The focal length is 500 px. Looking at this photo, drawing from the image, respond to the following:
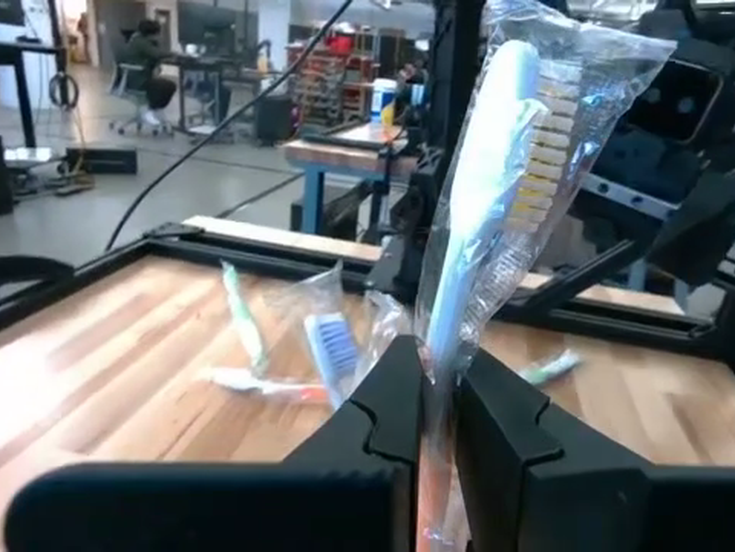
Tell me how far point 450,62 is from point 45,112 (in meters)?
4.769

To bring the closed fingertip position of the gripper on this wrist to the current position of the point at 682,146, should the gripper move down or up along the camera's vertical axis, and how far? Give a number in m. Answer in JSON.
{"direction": "up", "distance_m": 0.092}

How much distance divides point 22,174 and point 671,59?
439.2 cm

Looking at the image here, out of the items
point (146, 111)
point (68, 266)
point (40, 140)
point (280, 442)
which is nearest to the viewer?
point (280, 442)

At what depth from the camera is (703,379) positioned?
0.509 meters

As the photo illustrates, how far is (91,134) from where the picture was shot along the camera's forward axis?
4.438 m

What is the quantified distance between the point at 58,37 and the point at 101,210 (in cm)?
158.0

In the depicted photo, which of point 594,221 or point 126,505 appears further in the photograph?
point 594,221

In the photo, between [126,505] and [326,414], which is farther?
[326,414]

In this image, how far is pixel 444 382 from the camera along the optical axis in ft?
0.292

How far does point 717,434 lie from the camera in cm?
42.5

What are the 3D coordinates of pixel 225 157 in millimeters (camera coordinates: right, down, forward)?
(-1336, -1123, 4752)

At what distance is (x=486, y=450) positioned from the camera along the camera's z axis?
2.77 inches

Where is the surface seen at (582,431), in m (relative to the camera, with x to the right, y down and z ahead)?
(0.029, 0.021, 0.064)

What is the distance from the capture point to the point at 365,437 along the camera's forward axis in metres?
0.064

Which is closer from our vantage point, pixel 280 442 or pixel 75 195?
pixel 280 442

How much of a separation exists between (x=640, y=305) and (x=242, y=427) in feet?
1.770

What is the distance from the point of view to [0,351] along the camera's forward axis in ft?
1.468

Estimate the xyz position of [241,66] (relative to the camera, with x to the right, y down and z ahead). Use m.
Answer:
(-1.191, -1.979, 4.741)

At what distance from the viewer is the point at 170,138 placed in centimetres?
491.5

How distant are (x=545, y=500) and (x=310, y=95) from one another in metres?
4.975

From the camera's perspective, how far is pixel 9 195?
10.852 feet

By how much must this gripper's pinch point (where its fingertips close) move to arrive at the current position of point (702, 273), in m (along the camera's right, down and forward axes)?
(0.163, -0.021, 0.145)

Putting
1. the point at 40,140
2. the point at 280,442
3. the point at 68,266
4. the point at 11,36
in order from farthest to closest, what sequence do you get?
the point at 40,140, the point at 11,36, the point at 68,266, the point at 280,442

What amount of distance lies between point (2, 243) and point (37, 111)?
1.851 metres

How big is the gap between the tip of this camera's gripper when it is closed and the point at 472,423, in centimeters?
3.3

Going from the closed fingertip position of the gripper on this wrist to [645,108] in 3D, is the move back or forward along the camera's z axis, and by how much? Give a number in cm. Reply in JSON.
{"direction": "forward", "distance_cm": 16.3}
